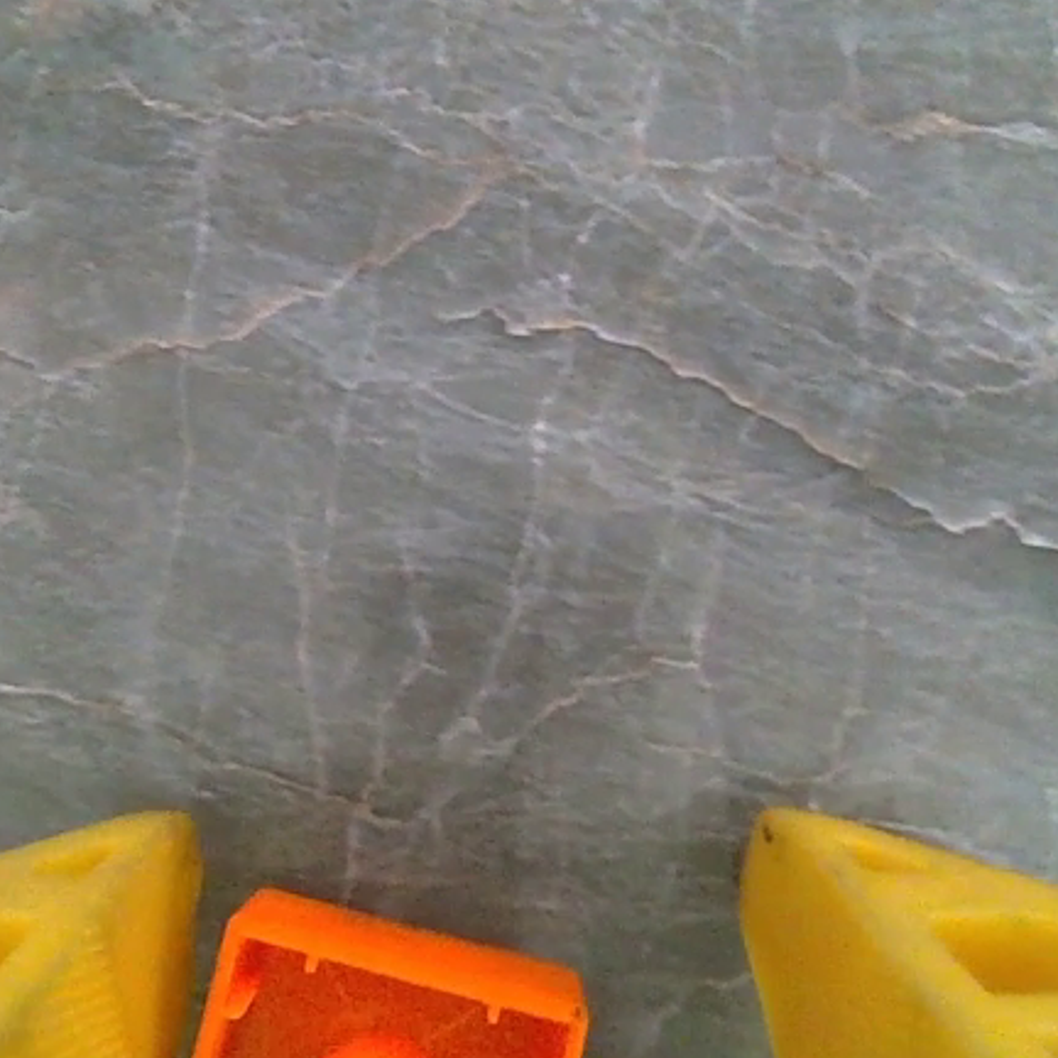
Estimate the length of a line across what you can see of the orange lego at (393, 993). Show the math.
Real size ≈ 3.2 cm
Opposite edges: (209, 993), (581, 993)
Size in pixels = 581 − 209 = 372 px
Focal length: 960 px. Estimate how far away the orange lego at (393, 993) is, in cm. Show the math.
Distance from the camera = focal length × real size ÷ size in pixels = 960 × 3.2 ÷ 372 = 8.3 cm
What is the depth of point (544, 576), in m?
0.099
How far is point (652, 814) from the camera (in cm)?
9.5
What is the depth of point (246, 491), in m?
0.101
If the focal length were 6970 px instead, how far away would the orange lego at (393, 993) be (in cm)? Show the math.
Distance from the camera = focal length × real size ÷ size in pixels = 6970 × 3.2 ÷ 372 = 60.0 cm
